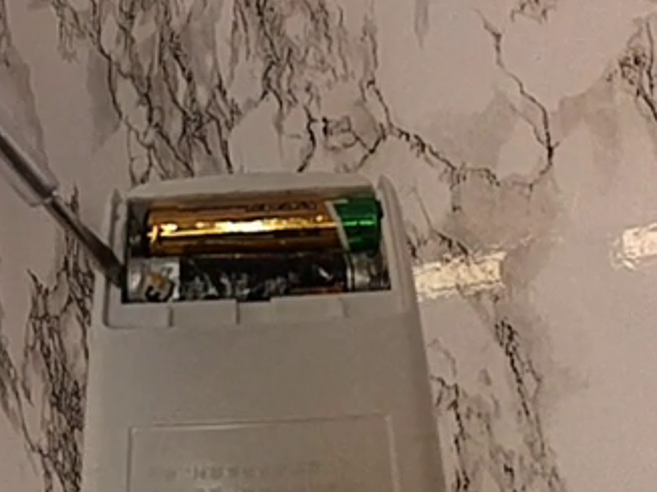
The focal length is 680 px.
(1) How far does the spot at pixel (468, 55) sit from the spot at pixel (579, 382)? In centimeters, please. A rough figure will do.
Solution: 11
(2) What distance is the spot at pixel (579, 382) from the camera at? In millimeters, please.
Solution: 201
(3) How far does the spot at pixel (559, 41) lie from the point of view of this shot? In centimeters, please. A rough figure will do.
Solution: 21
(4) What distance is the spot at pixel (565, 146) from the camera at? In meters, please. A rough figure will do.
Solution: 0.21
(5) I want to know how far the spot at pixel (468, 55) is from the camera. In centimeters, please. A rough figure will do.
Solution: 23
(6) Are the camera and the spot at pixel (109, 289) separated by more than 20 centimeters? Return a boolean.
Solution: False
